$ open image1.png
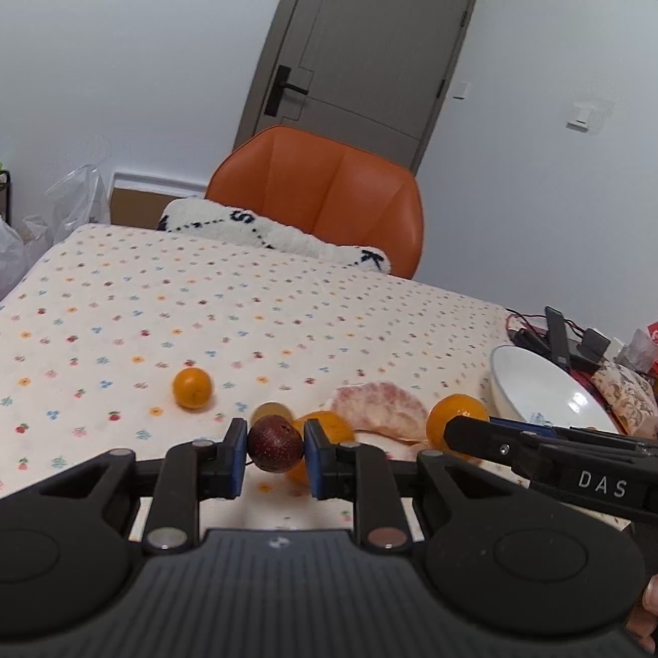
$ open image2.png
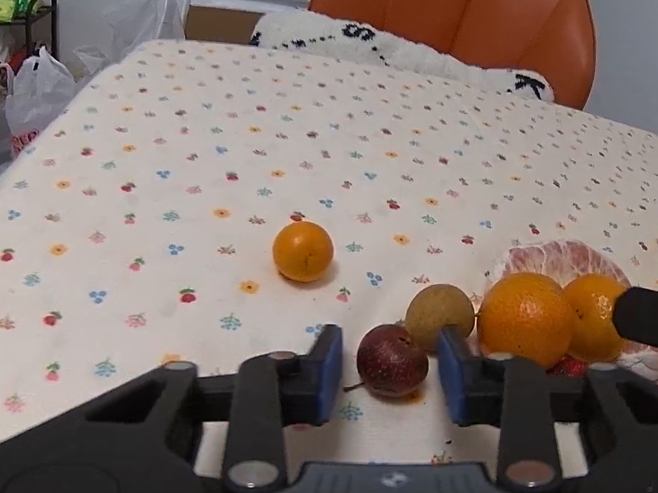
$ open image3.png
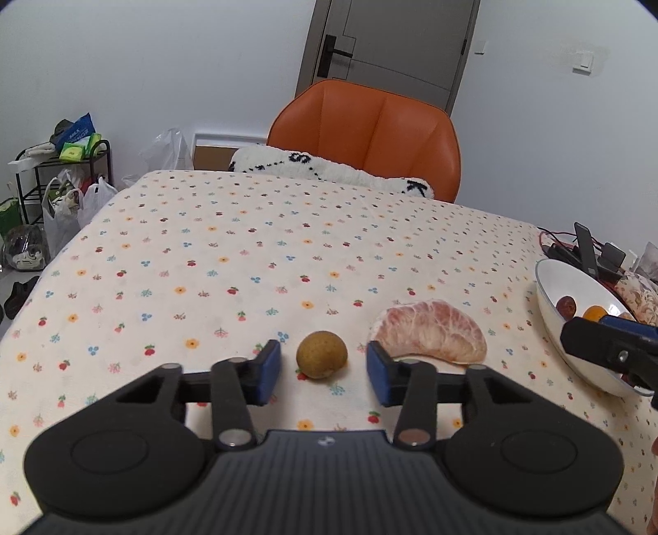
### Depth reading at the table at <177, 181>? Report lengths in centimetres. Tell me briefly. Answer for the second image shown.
The distance from the camera to the table at <177, 181> is 22.8 cm.

